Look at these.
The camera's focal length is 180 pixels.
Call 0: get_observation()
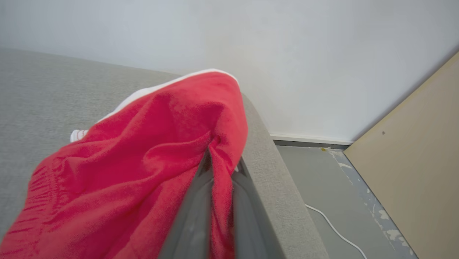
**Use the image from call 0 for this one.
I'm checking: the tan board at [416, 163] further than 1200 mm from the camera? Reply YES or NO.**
NO

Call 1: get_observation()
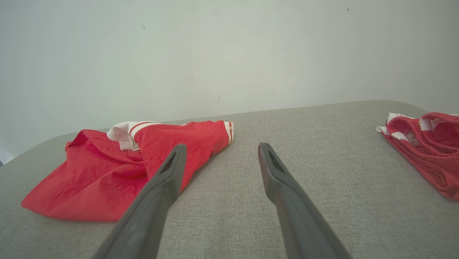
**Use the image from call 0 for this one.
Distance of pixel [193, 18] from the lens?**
Roughly 426 mm.

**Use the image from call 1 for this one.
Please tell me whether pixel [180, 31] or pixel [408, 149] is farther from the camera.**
It would be pixel [180, 31].

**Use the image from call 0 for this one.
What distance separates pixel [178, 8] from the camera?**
408 mm, roughly.

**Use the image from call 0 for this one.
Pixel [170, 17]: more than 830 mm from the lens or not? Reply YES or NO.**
NO

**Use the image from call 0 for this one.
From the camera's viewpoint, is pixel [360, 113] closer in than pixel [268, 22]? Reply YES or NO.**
NO

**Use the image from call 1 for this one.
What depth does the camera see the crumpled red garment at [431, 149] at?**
Estimated at 212 mm.

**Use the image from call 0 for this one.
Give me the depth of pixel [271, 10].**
Depth: 447 mm.

